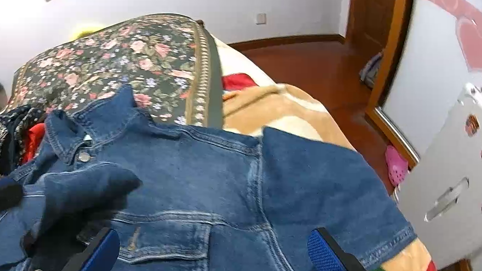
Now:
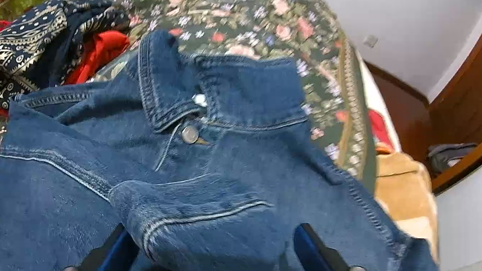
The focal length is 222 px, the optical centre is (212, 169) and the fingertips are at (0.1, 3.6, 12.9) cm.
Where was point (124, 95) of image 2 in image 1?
[49, 154]
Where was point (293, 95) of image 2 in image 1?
[129, 105]
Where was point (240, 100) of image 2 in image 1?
[104, 125]
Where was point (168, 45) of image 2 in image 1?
[59, 117]
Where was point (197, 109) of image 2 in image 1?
[83, 142]
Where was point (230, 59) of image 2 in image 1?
[91, 106]
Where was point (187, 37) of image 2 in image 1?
[76, 106]
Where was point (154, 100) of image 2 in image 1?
[60, 148]
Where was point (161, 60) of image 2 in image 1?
[58, 126]
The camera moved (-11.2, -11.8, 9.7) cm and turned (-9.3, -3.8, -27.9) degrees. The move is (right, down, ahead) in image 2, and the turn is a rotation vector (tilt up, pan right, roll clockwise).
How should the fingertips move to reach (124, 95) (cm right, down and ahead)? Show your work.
Match in image 1: (49, 154)
Lens distortion: too large to triangulate
Estimated depth ≈ 19.2 cm
Right of the camera ≈ -8.4 cm
Down from the camera ≈ -7.0 cm
From the fingertips = (right, down, depth) - fingertips = (-8.4, -7.0, 19.2) - (0.1, 3.6, 12.9) = (-8.5, -10.6, 6.3) cm
Between the fingers? no
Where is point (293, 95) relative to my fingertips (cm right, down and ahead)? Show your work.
Match in image 1: (129, 105)
Lens distortion: too large to triangulate
Estimated depth ≈ 19.4 cm
Right of the camera ≈ 7.8 cm
Down from the camera ≈ -7.1 cm
From the fingertips = (right, down, depth) - fingertips = (7.8, -7.1, 19.4) - (0.1, 3.6, 12.9) = (7.7, -10.7, 6.5) cm
Between the fingers? no
